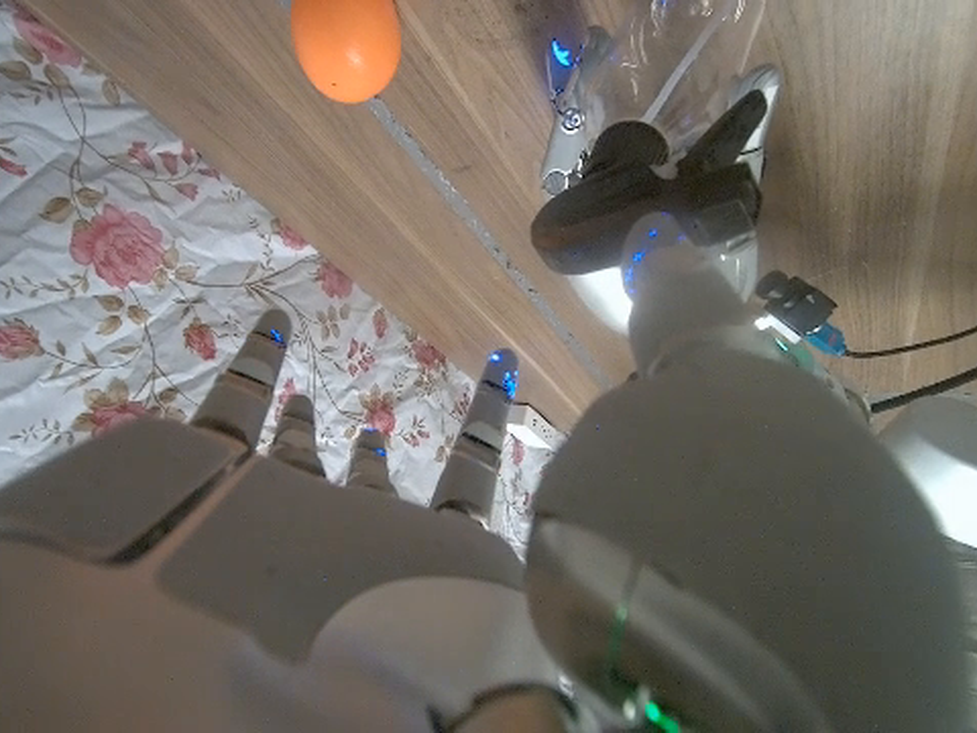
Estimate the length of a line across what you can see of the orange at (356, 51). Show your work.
Real span ≈ 6.8 cm
Edge pixels: (296, 51), (399, 51)
Apparent span = 399 − 296 = 103 px
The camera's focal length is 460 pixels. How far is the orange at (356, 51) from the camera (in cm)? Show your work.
Distance from the camera = focal length × real span / apparent span = 460 × 6.8 / 103 = 30.4 cm
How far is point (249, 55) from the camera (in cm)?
39.3
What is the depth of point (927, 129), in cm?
29.4
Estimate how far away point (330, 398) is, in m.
0.643
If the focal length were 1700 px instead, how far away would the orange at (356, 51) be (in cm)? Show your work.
Distance from the camera = focal length × real span / apparent span = 1700 × 6.8 / 103 = 112.2 cm
